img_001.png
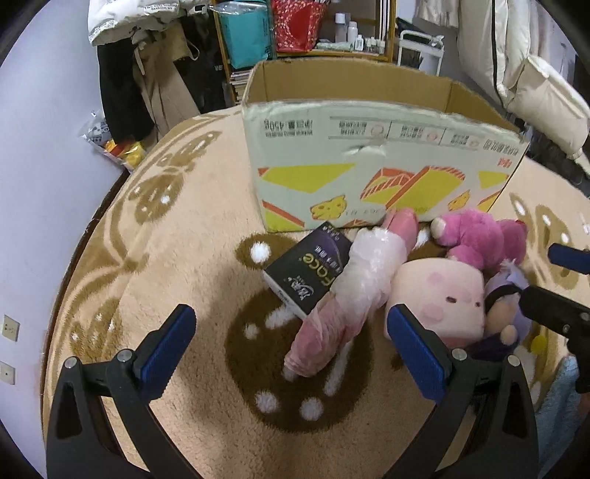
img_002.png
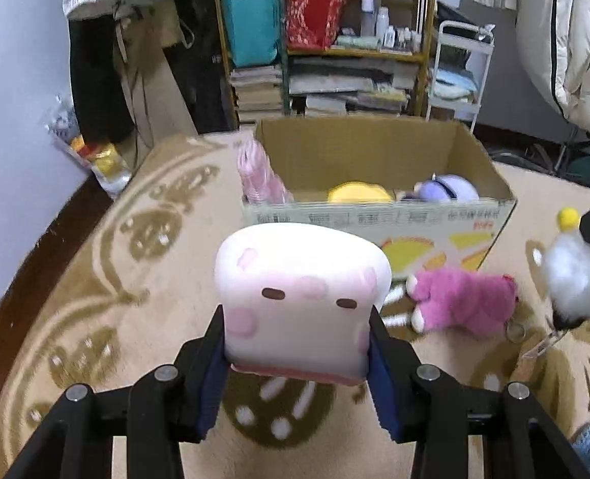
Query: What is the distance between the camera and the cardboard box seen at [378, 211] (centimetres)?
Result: 23.3
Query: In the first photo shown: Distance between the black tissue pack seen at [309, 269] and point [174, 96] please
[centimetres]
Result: 96.0
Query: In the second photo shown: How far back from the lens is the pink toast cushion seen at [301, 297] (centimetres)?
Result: 10.0
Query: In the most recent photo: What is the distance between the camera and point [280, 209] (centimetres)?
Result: 23.3
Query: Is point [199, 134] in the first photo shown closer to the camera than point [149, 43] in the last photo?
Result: yes
